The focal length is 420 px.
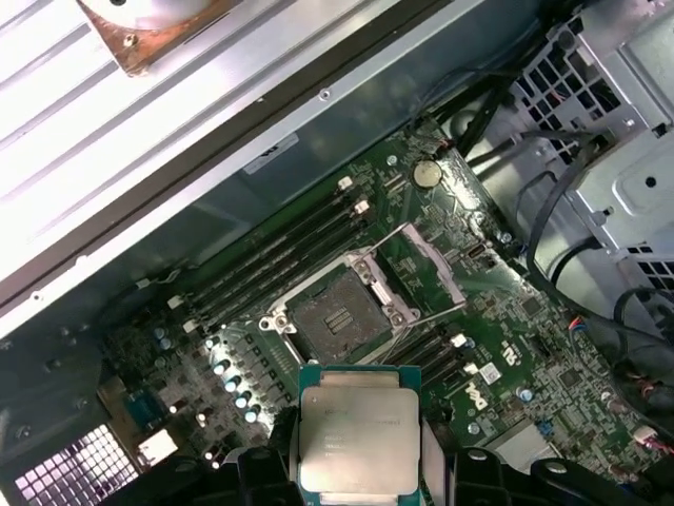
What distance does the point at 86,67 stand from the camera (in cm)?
34.1

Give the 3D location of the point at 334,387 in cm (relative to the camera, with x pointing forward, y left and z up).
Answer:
(15.1, 0.0, -4.7)

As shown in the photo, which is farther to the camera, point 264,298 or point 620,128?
point 264,298

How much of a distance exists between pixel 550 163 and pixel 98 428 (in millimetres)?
370

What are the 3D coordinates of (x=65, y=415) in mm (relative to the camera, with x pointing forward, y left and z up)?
(233, 152, -89)

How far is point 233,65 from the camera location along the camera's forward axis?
33.7 cm

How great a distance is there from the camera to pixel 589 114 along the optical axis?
260 millimetres

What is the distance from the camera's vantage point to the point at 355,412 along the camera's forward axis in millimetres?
150

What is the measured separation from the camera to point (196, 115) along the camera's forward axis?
336 millimetres

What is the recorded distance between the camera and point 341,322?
1.004ft

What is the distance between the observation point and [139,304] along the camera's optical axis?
300 millimetres

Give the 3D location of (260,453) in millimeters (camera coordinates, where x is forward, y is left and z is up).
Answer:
(109, 20, -51)

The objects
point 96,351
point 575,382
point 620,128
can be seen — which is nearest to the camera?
point 620,128

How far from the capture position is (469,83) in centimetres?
31.9

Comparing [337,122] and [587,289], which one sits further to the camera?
[587,289]

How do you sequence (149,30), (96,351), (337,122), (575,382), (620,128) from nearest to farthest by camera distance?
1. (337,122)
2. (620,128)
3. (96,351)
4. (575,382)
5. (149,30)

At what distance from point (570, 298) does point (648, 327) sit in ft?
0.259

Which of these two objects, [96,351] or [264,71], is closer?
[96,351]

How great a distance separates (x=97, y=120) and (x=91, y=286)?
19.5cm

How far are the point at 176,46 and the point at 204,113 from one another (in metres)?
0.062

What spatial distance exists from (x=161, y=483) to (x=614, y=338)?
0.332 metres

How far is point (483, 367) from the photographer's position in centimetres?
30.4

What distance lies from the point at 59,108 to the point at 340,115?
0.887ft
